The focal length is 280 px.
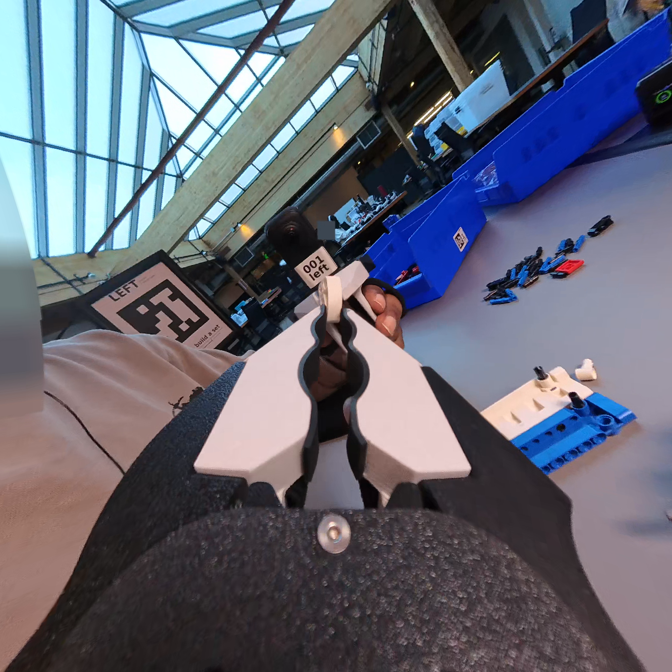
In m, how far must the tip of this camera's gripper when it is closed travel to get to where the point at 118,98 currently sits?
6.727

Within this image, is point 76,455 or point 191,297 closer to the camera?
point 76,455

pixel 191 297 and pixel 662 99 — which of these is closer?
pixel 662 99

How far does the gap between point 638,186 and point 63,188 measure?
254.35 inches

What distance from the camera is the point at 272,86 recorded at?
14.366 feet

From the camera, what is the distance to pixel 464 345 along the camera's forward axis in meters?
0.296

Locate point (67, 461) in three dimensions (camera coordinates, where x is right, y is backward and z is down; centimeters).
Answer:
(-20.1, -21.1, 9.3)

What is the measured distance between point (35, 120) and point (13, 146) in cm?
43.9

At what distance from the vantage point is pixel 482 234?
20.53 inches

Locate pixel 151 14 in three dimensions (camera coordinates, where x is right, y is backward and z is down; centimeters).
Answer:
(-278.1, -424.7, -484.8)

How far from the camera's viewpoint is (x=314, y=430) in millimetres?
72

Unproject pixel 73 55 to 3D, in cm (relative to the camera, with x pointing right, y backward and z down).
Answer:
(-347.5, -373.0, -371.6)

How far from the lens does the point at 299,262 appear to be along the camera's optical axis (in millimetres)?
299

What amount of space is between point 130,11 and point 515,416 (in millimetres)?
6872

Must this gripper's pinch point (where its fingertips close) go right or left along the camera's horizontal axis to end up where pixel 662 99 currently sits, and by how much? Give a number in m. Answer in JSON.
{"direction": "right", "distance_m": 0.432}

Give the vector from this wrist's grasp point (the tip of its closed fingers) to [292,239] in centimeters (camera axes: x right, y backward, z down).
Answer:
(-4.5, -13.5, -8.4)

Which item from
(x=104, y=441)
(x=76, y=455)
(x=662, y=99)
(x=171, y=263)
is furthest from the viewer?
(x=171, y=263)

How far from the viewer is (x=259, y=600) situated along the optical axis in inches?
1.66

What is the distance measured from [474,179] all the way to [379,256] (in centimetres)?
28.9

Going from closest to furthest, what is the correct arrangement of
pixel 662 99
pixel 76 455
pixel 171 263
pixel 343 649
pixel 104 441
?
pixel 343 649 < pixel 76 455 < pixel 104 441 < pixel 662 99 < pixel 171 263

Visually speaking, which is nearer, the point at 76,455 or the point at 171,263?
the point at 76,455

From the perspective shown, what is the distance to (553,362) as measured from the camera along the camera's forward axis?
207 millimetres

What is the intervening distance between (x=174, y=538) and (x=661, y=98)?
66.3 cm

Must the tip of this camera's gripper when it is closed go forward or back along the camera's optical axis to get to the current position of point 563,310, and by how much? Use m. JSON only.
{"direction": "forward", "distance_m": 0.086}

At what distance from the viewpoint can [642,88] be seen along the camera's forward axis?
0.379m

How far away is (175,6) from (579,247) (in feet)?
22.546

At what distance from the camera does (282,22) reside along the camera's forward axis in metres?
4.792
